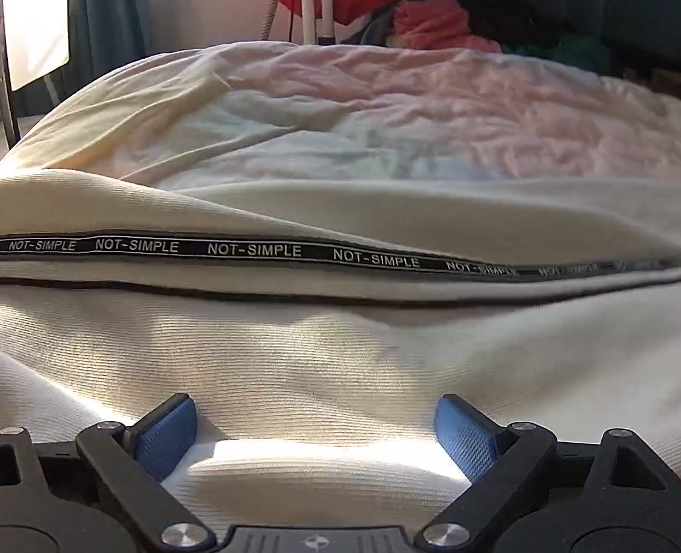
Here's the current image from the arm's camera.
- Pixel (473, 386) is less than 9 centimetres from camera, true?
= No.
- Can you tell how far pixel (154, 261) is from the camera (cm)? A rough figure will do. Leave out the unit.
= 19
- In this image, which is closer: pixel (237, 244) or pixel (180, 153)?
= pixel (237, 244)
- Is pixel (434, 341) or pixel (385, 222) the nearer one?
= pixel (434, 341)
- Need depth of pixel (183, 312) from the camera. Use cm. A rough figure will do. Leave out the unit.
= 18
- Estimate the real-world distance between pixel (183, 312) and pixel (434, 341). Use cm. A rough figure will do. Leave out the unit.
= 11
